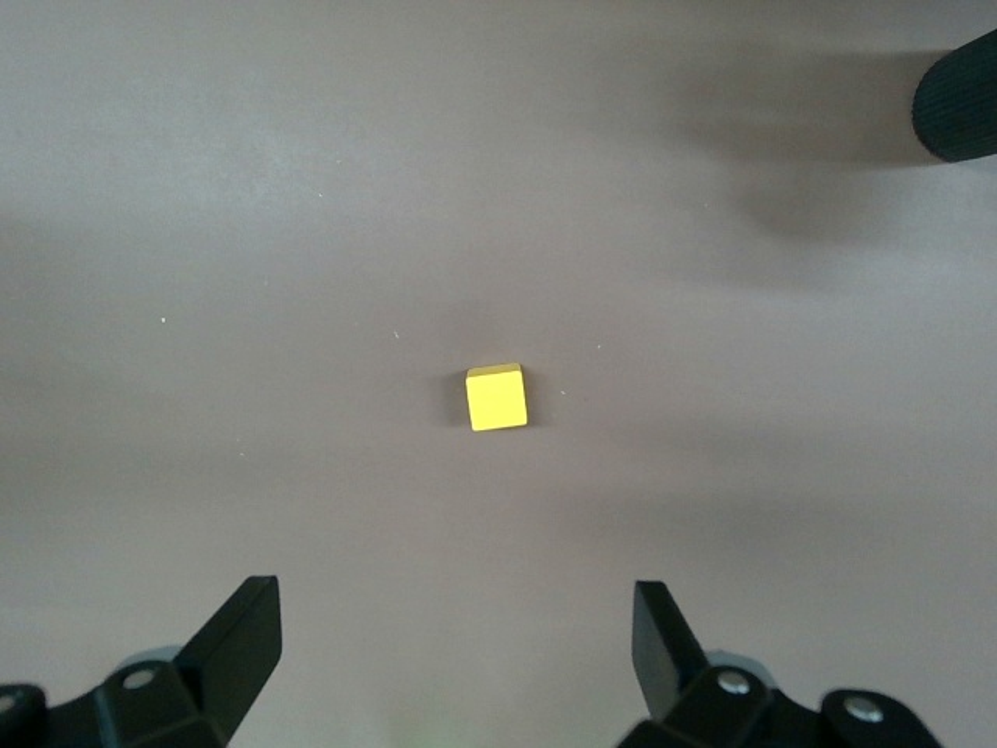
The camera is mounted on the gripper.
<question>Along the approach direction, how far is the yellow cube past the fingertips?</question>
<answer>Around 0.372 meters forward.</answer>
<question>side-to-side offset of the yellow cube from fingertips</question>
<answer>Close to 0.009 meters right.</answer>
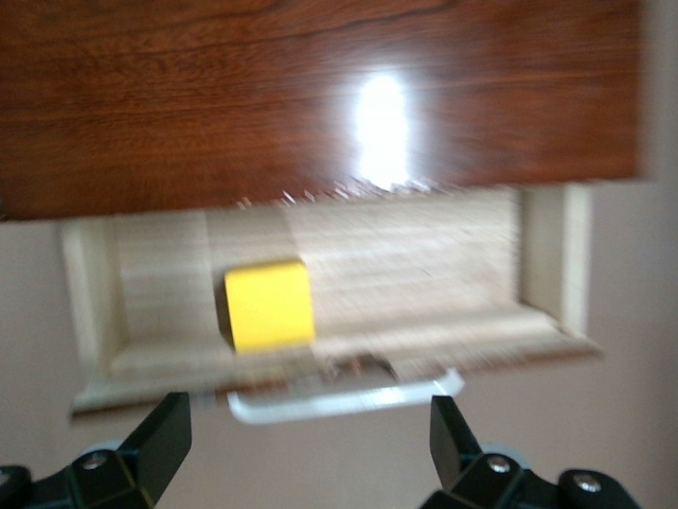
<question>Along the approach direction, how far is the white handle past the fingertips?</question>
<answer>Around 0.115 meters forward.</answer>
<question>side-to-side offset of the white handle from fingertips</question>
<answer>Close to 0.053 meters left.</answer>
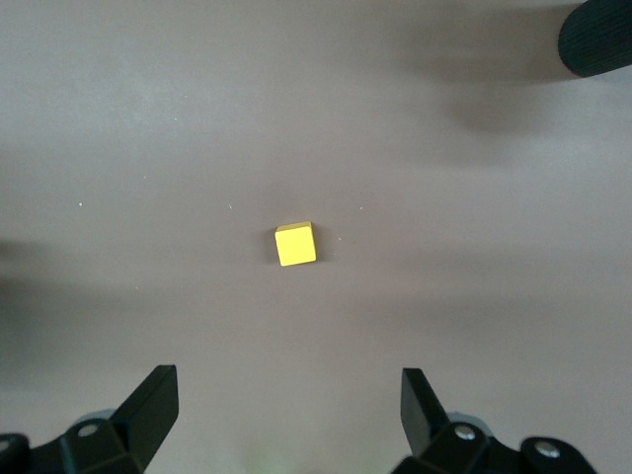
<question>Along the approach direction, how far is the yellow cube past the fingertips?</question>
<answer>Around 0.365 meters forward.</answer>
